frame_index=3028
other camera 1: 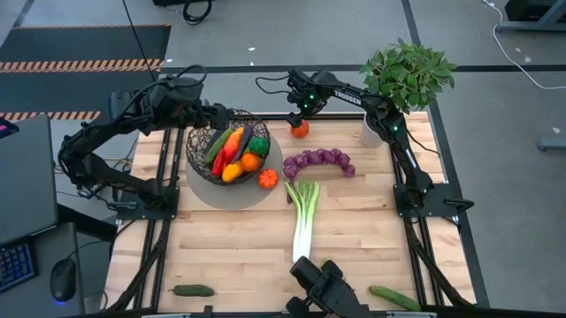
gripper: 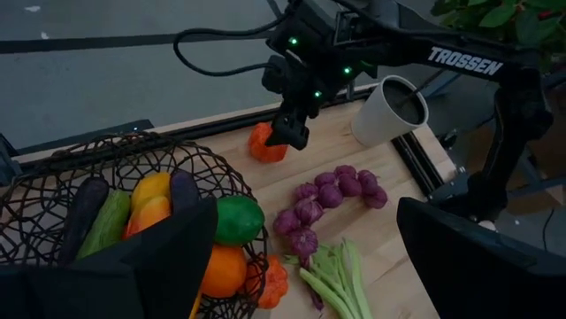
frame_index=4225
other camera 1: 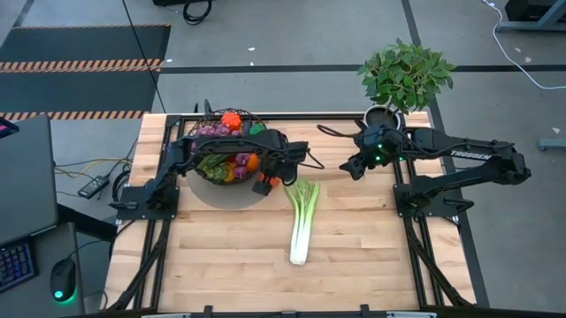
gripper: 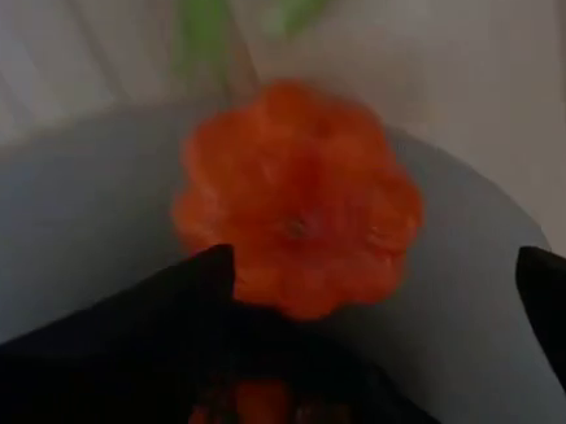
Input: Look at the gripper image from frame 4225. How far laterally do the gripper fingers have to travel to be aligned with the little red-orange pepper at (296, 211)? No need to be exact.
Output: Left by 26 mm
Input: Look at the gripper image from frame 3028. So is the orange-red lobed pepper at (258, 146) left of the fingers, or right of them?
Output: Left
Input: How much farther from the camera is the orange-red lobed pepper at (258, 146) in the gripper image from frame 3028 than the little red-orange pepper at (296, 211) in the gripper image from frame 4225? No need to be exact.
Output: 408 mm
